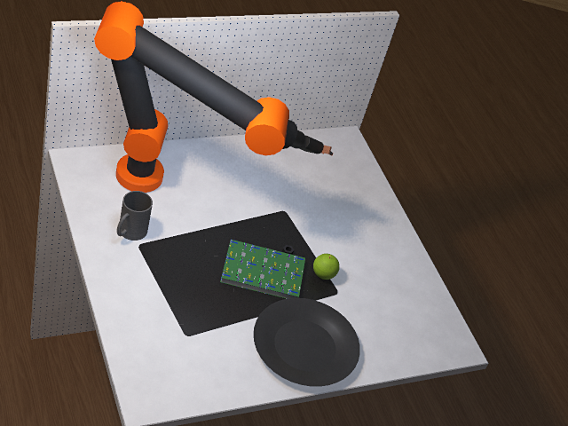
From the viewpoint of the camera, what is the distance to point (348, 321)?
8.624 ft

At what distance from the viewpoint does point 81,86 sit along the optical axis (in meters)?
2.732

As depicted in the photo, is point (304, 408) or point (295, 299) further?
point (304, 408)

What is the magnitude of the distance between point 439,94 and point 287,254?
7.713 feet

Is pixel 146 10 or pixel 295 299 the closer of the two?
pixel 295 299

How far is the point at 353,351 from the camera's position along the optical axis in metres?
2.573

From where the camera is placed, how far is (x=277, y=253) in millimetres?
2741

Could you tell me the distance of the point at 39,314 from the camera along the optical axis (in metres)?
3.372

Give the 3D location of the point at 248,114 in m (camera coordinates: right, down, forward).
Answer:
(-0.087, -0.236, 2.514)

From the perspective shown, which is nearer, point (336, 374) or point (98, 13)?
point (336, 374)

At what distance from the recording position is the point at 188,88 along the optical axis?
2515 mm

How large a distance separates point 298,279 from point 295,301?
75 millimetres

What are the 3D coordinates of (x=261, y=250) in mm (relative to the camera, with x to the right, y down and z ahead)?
(-59, 99, 2736)

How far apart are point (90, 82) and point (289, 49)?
0.553 metres

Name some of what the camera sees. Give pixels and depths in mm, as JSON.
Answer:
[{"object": "plate", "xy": [306, 342], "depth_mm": 2579}]

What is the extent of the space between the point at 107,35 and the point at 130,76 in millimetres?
137

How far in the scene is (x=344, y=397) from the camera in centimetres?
356.4

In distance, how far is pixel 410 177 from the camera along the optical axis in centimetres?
443.1
